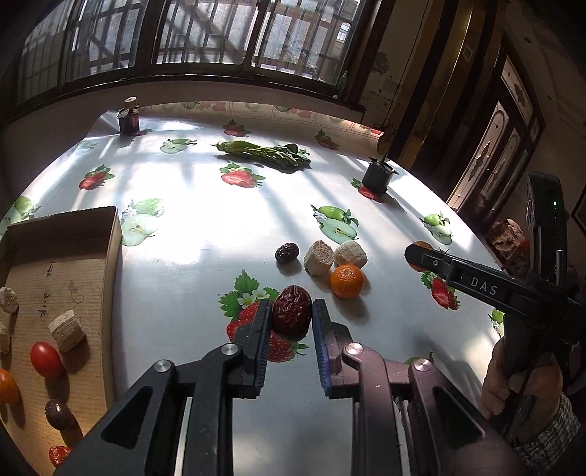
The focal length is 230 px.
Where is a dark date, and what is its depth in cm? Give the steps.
Pixel: (286, 252)
Edge pixels: (276, 259), (298, 247)
Apparent size = √((298 - 276)² + (259 - 247)²) = 25 px
Real size ≈ 2.8 cm
Depth = focal length × real size / apparent size = 230 × 2.8 / 25 = 25.8 cm
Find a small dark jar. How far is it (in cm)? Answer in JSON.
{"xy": [129, 119], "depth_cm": 38.3}
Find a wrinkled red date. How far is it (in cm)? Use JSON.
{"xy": [292, 309], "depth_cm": 11.4}
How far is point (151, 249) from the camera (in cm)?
20.6
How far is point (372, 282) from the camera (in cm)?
25.7
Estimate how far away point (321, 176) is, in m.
0.436
